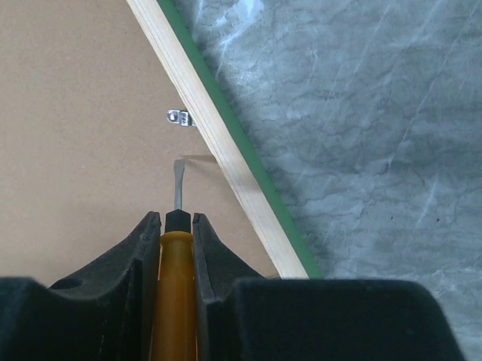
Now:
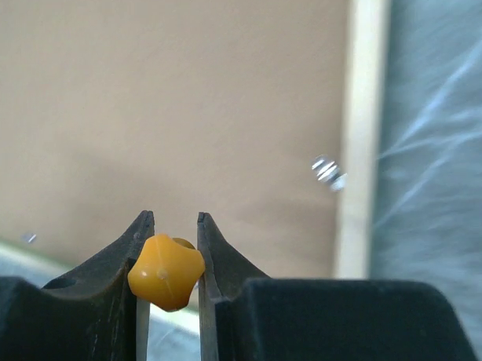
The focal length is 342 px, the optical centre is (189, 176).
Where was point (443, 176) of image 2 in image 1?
[227, 80]
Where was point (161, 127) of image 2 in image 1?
[2, 115]
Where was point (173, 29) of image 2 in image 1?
out of view
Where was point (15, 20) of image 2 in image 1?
out of view
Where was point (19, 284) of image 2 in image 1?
on the gripper
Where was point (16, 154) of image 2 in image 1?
out of view
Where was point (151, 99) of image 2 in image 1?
out of view
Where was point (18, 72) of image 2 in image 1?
out of view
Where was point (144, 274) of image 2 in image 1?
moved
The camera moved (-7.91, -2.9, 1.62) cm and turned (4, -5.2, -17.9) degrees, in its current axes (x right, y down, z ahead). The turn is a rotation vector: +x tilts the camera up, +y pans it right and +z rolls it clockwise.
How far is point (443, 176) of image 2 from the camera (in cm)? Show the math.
Same point in image 1: (227, 80)
Lens distortion: small
Corrected for the turn = (227, 80) rotated by (-4, 5.2, 17.9) degrees = (282, 125)
Shift in x = 282 - 443 = -161 px
Pixels from centre = 282 - 189 = 93 px
Depth = (focal length · move right - pixels from centre · move ahead) / shift = (342 · (-7.91) - 93 · 1.62) / (-161) = (-2705.22 - 150.66) / (-161) = -2855.88 / (-161) = 17.7 cm
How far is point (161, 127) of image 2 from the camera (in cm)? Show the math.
Same point in image 1: (2, 115)
Lens distortion: small
Corrected for the turn = (2, 115) rotated by (-4, 5.2, 17.9) degrees = (65, 94)
Shift in x = 65 - 161 = -96 px
Pixels from centre = 65 - 189 = -124 px
Depth = (focal length · move right - pixels from centre · move ahead) / shift = (342 · (-7.91) - (-124) · 1.62) / (-96) = (-2705.22 - (-200.88)) / (-96) = -2504.34 / (-96) = 26.1 cm
